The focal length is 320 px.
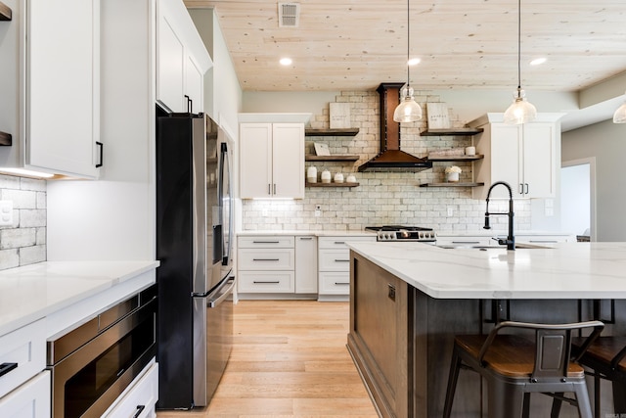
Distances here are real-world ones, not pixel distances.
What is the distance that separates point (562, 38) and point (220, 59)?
355 centimetres

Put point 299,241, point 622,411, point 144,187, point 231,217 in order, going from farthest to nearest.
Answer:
1. point 299,241
2. point 231,217
3. point 144,187
4. point 622,411

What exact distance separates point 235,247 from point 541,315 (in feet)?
10.8

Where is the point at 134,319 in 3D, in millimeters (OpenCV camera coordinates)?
(-859, 532, 1541)

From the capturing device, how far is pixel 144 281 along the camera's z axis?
1638 millimetres

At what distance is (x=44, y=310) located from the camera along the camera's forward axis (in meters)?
0.95

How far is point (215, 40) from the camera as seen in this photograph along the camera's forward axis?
295 cm

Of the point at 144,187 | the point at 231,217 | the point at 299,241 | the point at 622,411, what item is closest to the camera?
the point at 622,411

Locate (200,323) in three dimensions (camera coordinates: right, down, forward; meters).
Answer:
(-0.65, 0.66, 1.84)

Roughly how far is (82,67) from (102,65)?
198 millimetres

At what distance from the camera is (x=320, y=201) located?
4.70 metres

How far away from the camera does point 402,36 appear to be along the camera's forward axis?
10.8 ft

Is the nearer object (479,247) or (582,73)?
(479,247)

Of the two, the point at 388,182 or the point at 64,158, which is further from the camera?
the point at 388,182

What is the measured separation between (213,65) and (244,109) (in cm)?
176

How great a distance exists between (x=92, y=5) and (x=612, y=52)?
498 cm

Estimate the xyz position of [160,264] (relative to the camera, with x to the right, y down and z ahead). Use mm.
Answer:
(-852, 312, 1794)

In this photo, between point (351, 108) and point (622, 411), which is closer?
point (622, 411)

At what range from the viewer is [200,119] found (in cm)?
181

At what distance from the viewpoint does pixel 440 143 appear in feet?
15.6

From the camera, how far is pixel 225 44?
134 inches

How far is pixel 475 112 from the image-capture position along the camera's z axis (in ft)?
15.6

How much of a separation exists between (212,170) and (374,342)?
1482mm
